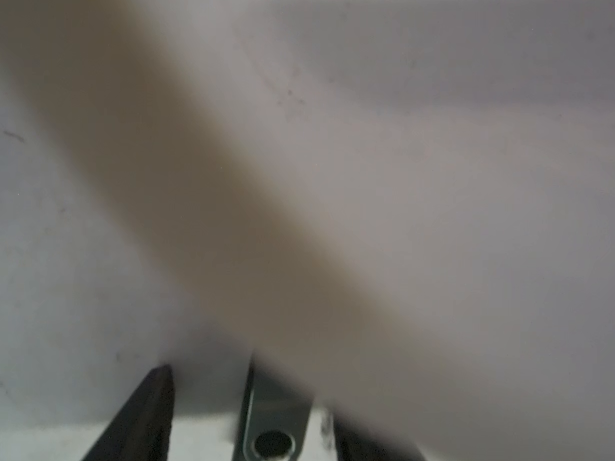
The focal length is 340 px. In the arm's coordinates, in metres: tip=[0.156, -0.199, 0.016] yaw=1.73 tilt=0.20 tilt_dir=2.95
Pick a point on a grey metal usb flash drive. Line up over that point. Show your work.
Grey metal usb flash drive: pixel (267, 445)
Where the gripper would land: (259, 385)
Error right in the image ~ 0.002 m
Error up in the image ~ -0.015 m
Image right, in the arm's axes = (cos(yaw), sin(yaw)) = (cos(1.73), sin(1.73)) = (-0.159, 0.987)
Image up, in the arm's axes = (-sin(yaw), cos(yaw)) = (-0.987, -0.159)
Move = error right * image right + error up * image up = 0.002 * (-0.159, 0.987) + (-0.015) * (-0.987, -0.159) = (0.014, 0.004) m
New position = tip + move = (0.156, -0.199) + (0.014, 0.004) = (0.170, -0.195) m
Distance to move = sqrt(0.014**2 + 0.004**2) = 0.015 m
Lined up already (within 0.02 m)? 0.015 < 0.02, so yes
